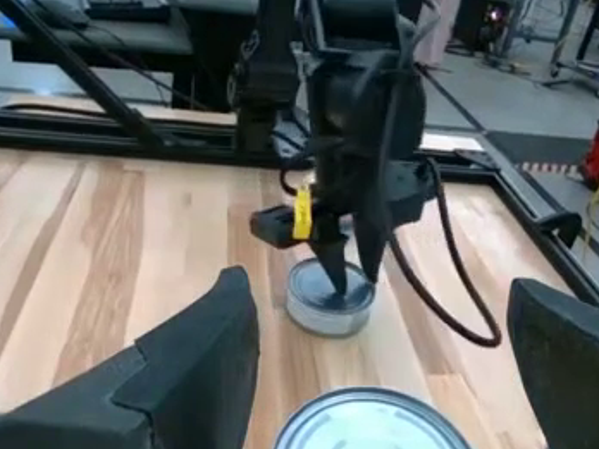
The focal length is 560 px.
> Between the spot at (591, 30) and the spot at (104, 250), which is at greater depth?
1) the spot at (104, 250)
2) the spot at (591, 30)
2
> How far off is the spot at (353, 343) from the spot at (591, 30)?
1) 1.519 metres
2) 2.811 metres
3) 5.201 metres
3
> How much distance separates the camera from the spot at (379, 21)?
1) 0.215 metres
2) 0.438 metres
2
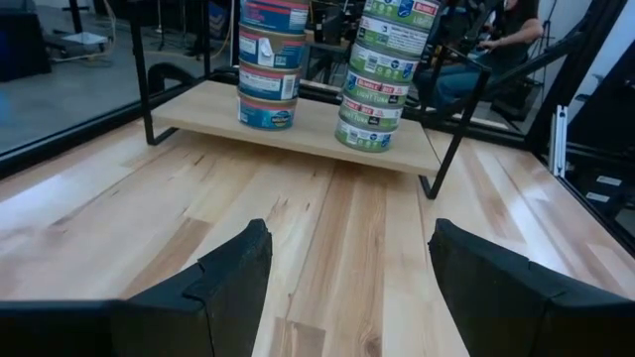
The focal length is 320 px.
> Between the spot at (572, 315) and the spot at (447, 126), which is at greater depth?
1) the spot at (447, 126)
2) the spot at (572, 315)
1
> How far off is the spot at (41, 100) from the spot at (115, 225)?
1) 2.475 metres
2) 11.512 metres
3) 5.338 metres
1
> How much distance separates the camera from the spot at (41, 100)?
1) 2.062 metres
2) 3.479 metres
1
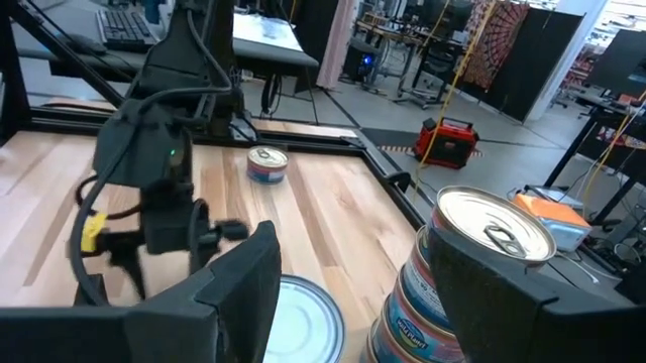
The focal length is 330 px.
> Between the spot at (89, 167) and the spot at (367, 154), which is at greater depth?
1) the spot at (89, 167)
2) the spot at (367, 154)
2
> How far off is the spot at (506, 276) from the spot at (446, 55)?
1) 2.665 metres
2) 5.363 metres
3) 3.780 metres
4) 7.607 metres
2
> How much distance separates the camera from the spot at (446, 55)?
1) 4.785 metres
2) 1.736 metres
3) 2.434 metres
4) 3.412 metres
1
